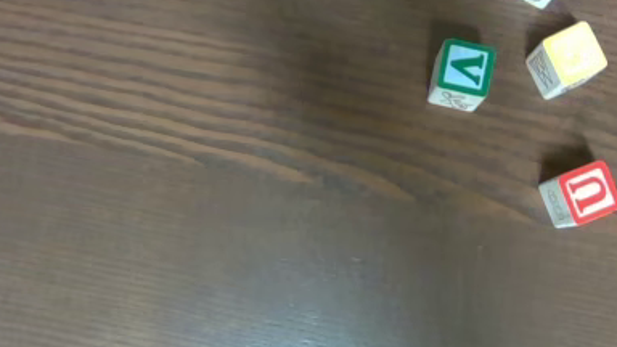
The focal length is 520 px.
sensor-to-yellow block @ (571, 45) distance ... 29.9 cm
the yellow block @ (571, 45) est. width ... 2.9 cm
